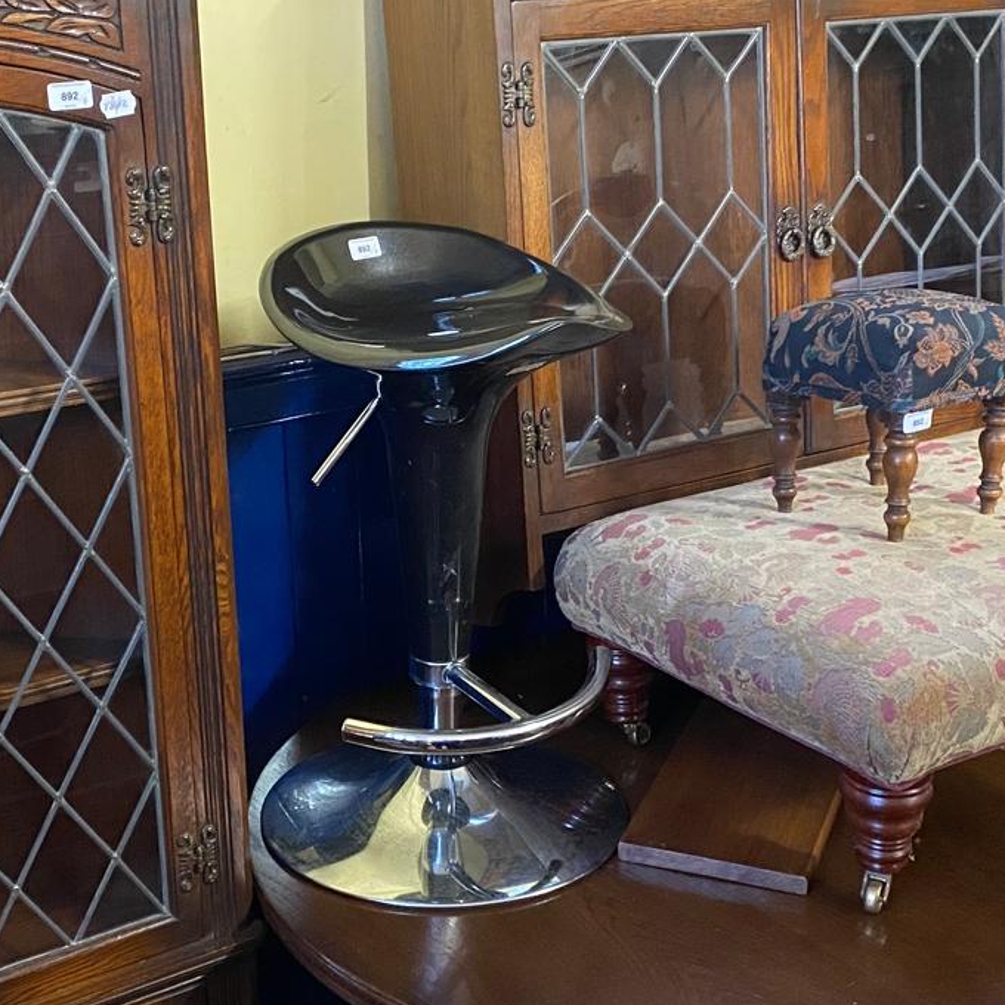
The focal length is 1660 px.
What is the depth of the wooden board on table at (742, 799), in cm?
161.6
